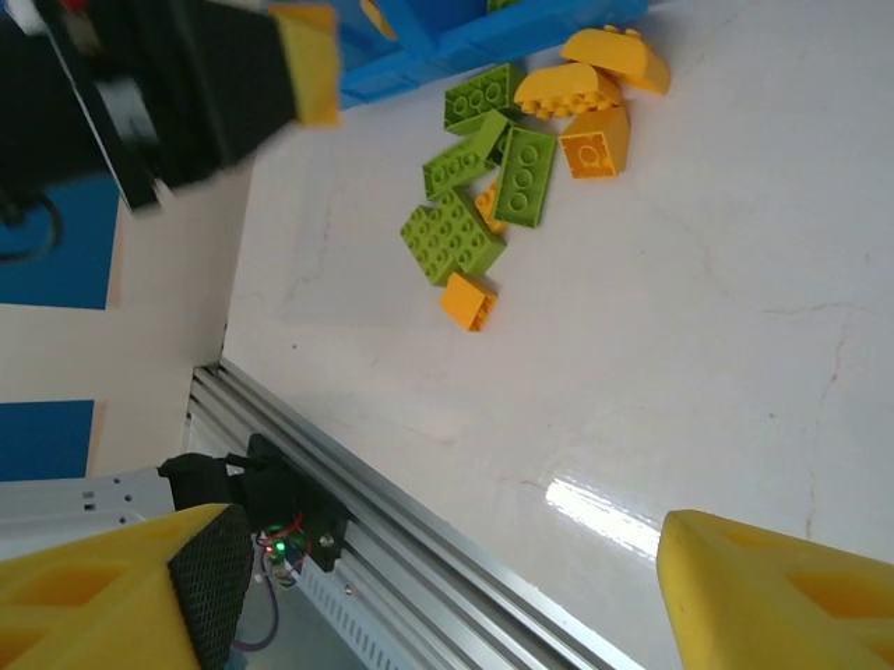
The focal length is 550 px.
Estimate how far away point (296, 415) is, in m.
0.606
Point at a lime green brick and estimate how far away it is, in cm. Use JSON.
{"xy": [528, 154], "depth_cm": 37.7}
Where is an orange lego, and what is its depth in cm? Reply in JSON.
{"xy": [560, 91], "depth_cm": 34.0}
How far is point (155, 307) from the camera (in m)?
0.744
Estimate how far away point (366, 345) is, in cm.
51.7
